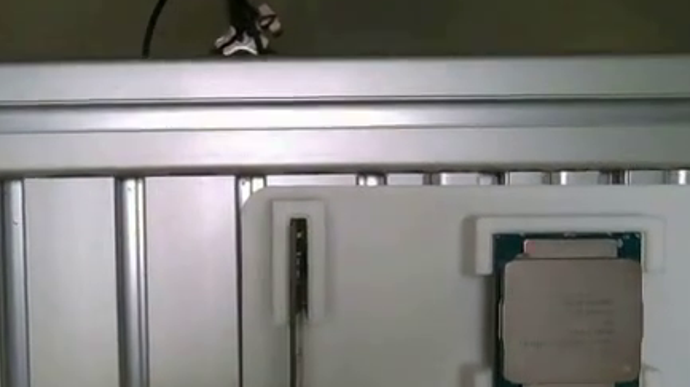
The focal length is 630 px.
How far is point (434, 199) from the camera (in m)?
0.20
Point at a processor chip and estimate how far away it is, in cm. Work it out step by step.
Location: (571, 290)
Edges: (497, 320), (641, 320)
Apparent span = 641 - 497 = 144 px
True span ≈ 4.3 cm
Distance from the camera = focal length · true span / apparent span = 630 · 4.3 / 144 = 18.8 cm
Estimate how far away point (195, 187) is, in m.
0.20
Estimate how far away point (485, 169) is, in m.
0.21
